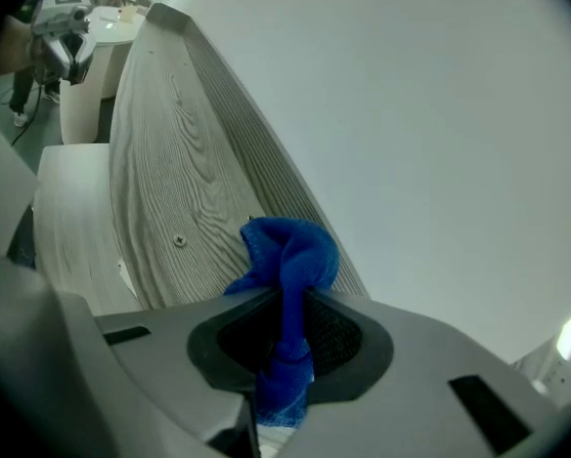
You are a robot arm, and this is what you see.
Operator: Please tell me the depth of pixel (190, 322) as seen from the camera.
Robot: 0.058 metres
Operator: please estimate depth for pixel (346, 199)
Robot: 0.145 metres
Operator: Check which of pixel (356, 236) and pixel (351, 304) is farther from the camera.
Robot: pixel (356, 236)
